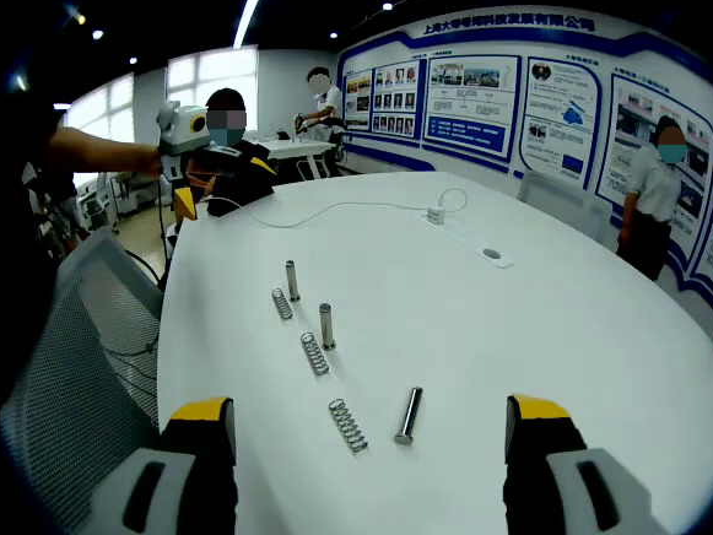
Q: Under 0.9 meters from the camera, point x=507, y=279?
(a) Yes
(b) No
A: (a) Yes
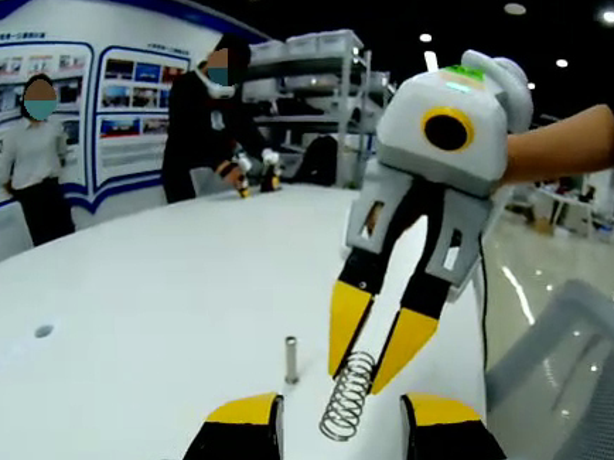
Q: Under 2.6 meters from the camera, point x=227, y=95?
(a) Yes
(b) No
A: (a) Yes
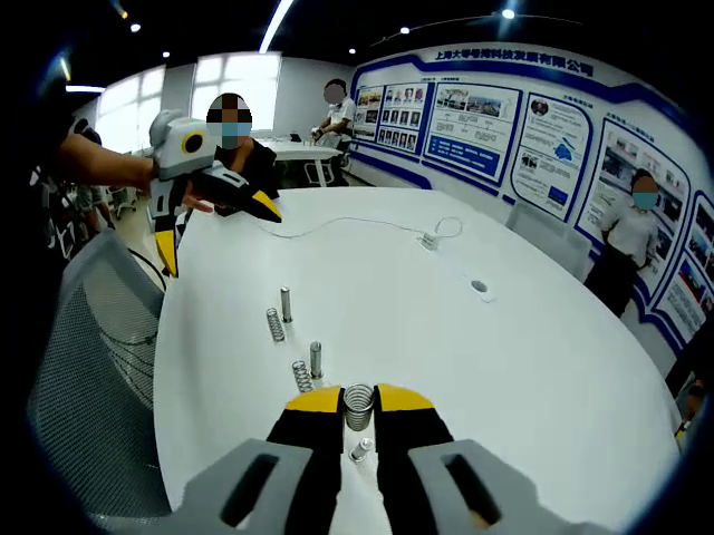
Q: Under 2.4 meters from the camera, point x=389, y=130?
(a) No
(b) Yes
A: (a) No
